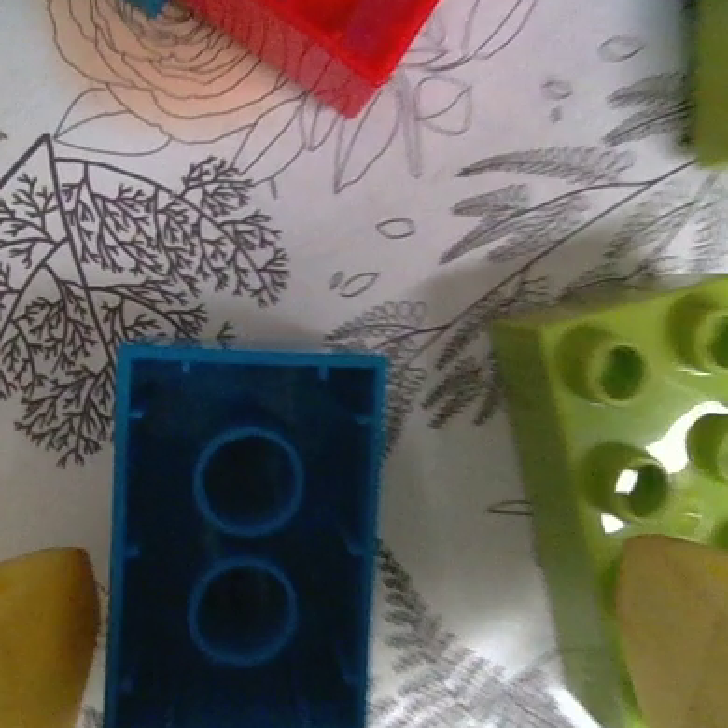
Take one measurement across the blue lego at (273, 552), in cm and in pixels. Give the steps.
True size ≈ 3.1 cm
Edge pixels: (112, 546), (373, 556)
Apparent size = √((373 - 112)² + (556 - 546)²) = 261 px
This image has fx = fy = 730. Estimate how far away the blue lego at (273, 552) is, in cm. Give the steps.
Distance = focal length · true size / apparent size = 730 · 3.1 / 261 = 8.7 cm
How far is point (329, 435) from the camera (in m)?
0.10
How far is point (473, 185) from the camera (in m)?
0.11
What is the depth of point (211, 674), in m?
0.09
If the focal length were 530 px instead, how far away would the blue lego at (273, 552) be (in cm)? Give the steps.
Distance = focal length · true size / apparent size = 530 · 3.1 / 261 = 6.3 cm
